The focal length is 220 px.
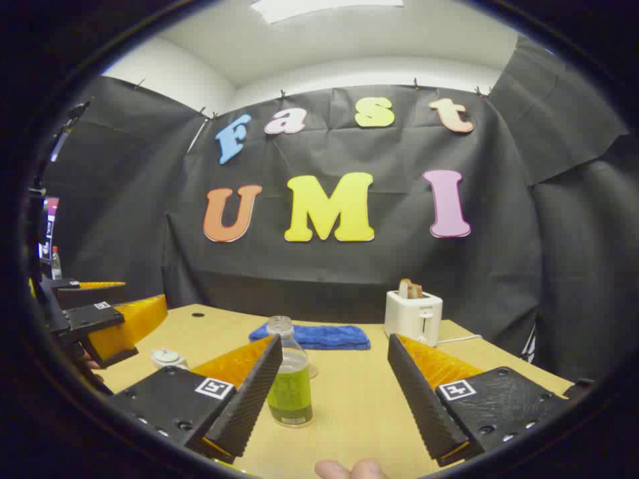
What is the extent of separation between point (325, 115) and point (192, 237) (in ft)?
3.257

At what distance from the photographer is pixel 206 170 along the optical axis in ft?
3.693

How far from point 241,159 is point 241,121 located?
430mm

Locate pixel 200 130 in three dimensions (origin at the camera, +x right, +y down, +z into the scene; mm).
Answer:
(-934, -993, 1321)

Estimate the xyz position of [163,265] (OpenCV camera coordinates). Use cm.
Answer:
(-86.9, 13.2, 97.6)

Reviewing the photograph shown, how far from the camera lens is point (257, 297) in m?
0.837

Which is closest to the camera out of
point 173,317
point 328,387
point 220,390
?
point 220,390

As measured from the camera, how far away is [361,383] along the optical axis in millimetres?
327

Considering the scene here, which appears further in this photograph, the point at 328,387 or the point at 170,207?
the point at 170,207

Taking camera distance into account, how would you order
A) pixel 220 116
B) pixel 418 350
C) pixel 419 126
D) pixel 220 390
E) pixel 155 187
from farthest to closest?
pixel 220 116 → pixel 155 187 → pixel 419 126 → pixel 418 350 → pixel 220 390

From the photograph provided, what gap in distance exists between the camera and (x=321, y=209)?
85.0 centimetres

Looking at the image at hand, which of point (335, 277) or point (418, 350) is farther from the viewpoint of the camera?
point (335, 277)

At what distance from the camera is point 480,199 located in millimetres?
626

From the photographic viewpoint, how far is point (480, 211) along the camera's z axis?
623 mm

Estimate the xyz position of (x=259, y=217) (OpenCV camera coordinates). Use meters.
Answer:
(-0.255, -0.113, 0.916)

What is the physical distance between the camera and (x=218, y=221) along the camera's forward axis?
0.973m

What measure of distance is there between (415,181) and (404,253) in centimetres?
31.0

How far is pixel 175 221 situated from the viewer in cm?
101.8

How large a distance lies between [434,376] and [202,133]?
1833mm

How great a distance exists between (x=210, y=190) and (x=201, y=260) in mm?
435

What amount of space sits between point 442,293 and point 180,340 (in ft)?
2.805

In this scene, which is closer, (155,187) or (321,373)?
(321,373)

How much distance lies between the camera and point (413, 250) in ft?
2.275
